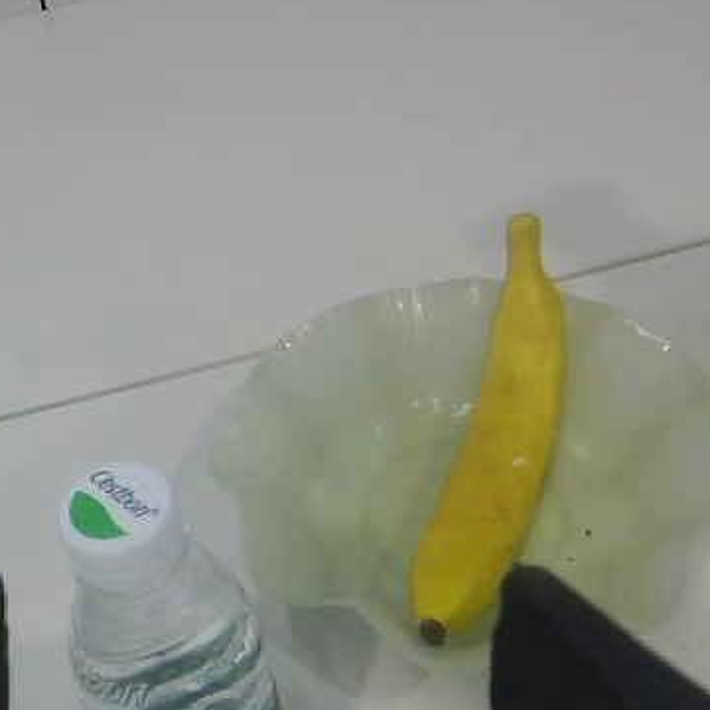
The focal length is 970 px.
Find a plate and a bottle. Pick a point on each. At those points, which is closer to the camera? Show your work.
Plate: pixel (673, 444), depth ≈ 41.7 cm
Bottle: pixel (180, 701), depth ≈ 27.7 cm
Depths: 27.7 < 41.7
Closer: bottle
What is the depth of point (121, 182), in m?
0.728
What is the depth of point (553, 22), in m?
0.807
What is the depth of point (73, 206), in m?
0.712
